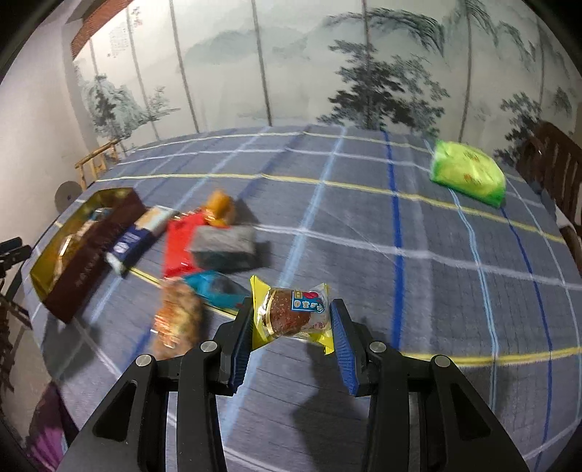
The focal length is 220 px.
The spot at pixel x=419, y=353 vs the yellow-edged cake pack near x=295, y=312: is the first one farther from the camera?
Yes.

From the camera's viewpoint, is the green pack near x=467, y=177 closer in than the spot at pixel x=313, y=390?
No.

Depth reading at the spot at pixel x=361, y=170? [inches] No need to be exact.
13

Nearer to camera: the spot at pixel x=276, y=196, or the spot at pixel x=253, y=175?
spot at pixel x=276, y=196

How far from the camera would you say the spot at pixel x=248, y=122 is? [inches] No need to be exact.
42

